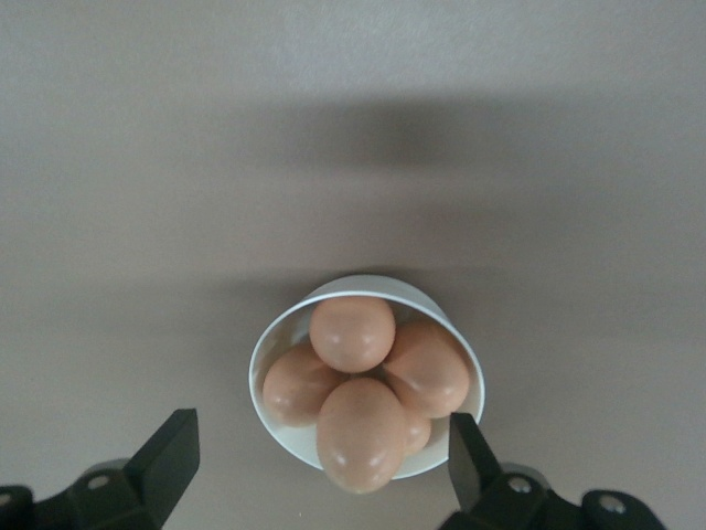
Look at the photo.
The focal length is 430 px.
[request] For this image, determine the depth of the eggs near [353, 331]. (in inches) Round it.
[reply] I'd estimate 8 inches.
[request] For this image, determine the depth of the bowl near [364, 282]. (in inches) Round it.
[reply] I'd estimate 9 inches.
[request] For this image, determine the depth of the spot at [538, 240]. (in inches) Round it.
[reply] I'd estimate 9 inches.
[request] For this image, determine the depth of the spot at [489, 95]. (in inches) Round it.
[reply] I'd estimate 8 inches.
